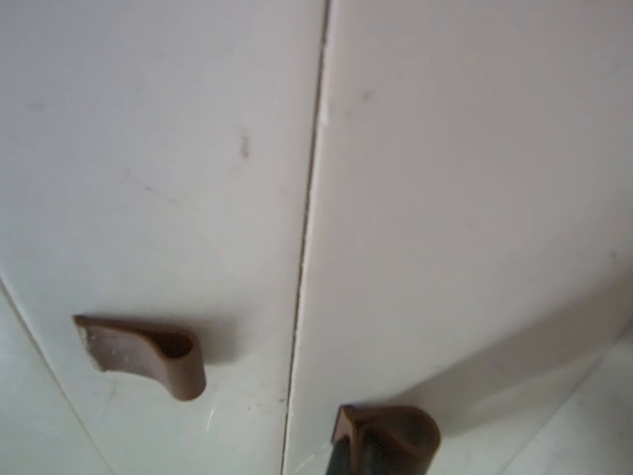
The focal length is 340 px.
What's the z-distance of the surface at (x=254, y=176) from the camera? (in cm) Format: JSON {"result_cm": 6.2}
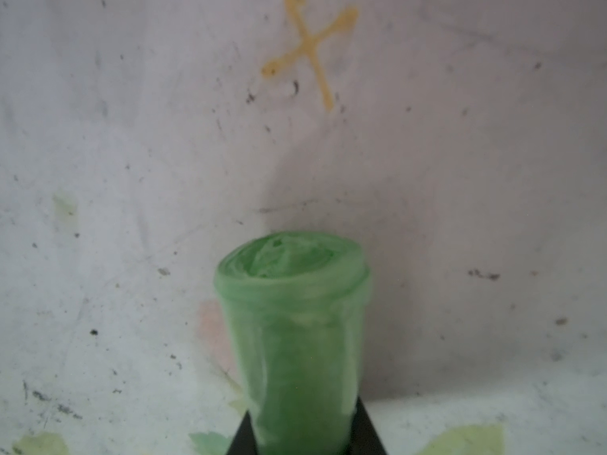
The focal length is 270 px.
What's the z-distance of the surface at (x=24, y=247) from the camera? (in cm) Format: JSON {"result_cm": 10.0}
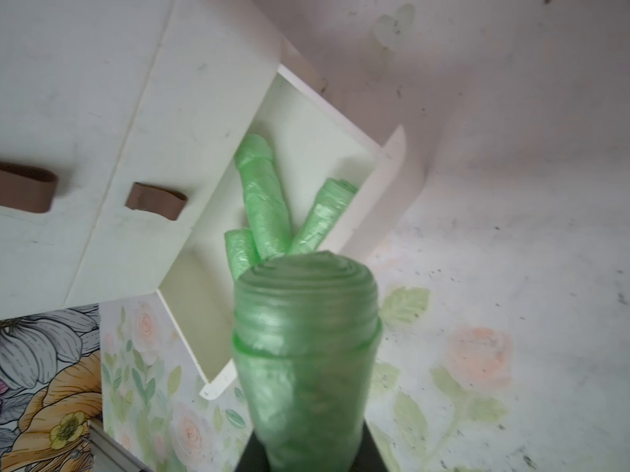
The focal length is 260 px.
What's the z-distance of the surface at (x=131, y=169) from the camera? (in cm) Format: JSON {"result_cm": 17.1}
